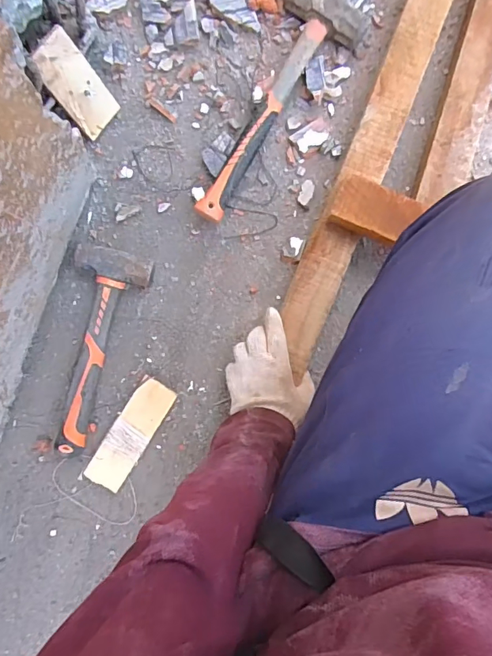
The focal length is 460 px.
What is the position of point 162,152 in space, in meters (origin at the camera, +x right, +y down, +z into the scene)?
(-0.117, -0.244, 0.635)

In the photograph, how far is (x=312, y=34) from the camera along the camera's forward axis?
614 mm

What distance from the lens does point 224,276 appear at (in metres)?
0.639

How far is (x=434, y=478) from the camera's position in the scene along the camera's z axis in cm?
34.0

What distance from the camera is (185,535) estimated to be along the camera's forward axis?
13.12 inches

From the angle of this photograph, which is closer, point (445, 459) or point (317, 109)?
point (445, 459)

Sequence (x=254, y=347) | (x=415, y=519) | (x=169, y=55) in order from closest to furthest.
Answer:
(x=415, y=519) → (x=254, y=347) → (x=169, y=55)

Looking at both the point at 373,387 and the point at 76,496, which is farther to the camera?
the point at 76,496

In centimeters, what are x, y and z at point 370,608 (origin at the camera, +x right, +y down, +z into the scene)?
(6.7, 15.0, 24.4)

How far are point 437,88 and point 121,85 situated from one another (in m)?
0.440

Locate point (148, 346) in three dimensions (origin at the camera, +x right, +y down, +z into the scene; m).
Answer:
(-0.137, 0.026, 0.638)

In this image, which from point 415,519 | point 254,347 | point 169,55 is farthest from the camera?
point 169,55

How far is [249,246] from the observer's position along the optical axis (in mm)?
640

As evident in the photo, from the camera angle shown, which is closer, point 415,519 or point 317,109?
point 415,519

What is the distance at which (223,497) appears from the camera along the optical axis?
0.398 m

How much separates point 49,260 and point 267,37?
428 millimetres

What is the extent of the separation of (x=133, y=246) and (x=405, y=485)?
463mm

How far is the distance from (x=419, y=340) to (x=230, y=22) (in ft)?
1.761

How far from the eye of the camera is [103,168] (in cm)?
62.6

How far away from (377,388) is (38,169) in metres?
0.380

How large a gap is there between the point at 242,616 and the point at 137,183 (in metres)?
0.529

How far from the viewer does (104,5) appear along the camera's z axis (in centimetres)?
61.5

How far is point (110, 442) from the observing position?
2.046 ft
